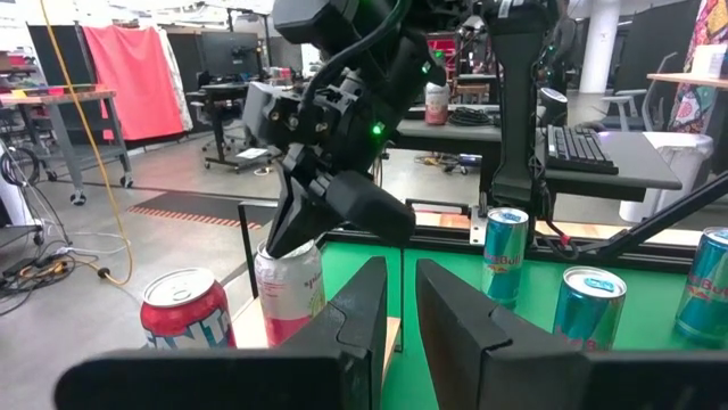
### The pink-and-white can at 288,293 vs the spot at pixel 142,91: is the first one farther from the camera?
no

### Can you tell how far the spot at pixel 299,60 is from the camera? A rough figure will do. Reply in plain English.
The distance from the camera to the spot at pixel 299,60 is 518 centimetres.

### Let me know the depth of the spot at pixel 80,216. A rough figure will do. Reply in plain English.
The range from the camera to the spot at pixel 80,216 is 312 centimetres.

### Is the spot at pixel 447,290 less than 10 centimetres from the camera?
yes

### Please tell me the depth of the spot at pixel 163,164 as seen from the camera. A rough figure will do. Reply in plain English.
In this image, the depth of the spot at pixel 163,164 is roughly 453 centimetres.

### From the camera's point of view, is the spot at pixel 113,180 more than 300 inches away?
no

